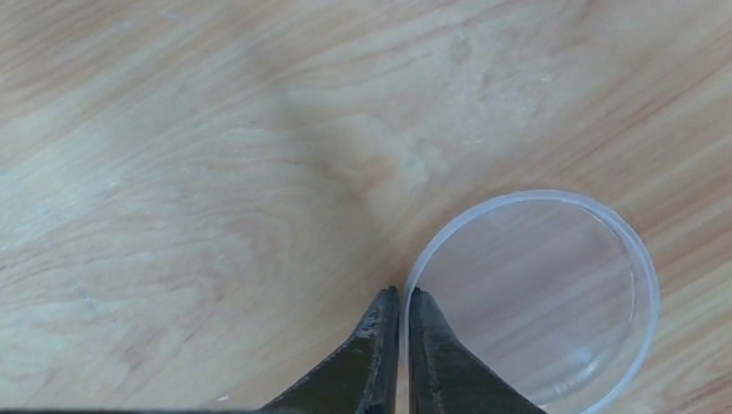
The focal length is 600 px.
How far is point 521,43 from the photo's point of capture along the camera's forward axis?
13.9 cm

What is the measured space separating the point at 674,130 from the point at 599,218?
0.092ft

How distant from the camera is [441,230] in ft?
0.486

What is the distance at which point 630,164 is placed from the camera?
0.479 feet

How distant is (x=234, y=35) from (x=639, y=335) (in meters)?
0.128

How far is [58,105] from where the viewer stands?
138 mm

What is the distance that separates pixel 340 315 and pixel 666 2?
0.357 feet

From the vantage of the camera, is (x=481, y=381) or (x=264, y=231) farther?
(x=264, y=231)

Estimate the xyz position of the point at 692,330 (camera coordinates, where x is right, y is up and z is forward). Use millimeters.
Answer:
(90, -34, 157)

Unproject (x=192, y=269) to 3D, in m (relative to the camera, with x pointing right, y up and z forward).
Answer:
(-0.042, -0.015, 0.148)

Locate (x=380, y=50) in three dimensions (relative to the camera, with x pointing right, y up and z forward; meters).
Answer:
(0.004, 0.035, 0.138)

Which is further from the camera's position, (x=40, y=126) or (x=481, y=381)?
(x=40, y=126)

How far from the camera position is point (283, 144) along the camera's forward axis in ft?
0.466

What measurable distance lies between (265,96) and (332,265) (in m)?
0.043

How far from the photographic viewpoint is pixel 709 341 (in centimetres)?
15.8

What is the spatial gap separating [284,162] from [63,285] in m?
0.061

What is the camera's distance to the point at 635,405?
0.161 m

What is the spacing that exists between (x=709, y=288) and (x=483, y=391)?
102 millimetres

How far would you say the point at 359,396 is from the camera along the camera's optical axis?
0.276 feet

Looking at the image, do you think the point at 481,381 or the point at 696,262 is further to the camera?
the point at 696,262

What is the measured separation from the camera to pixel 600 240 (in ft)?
0.492
